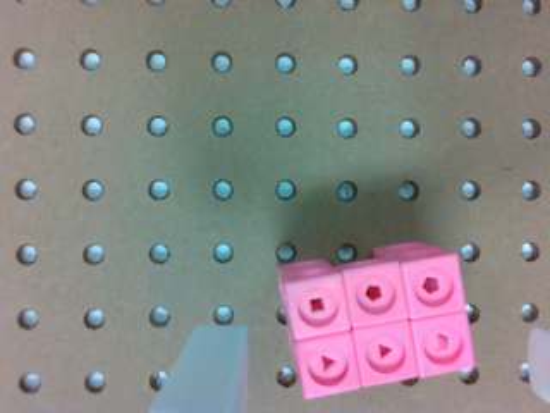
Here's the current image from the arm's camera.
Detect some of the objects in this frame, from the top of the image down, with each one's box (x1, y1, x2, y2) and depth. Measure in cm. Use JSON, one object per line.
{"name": "pink plastic block", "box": [373, 243, 445, 262], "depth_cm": 19.8}
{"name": "pink plastic block", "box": [400, 250, 466, 320], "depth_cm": 18.0}
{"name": "pink plastic block", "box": [340, 260, 407, 327], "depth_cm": 18.2}
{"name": "pink plastic block", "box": [278, 260, 351, 341], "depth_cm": 17.5}
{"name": "pink plastic block", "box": [411, 310, 476, 377], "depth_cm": 18.2}
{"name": "pink plastic block", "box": [352, 320, 419, 387], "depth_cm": 17.8}
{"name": "pink plastic block", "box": [290, 332, 361, 399], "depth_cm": 17.6}

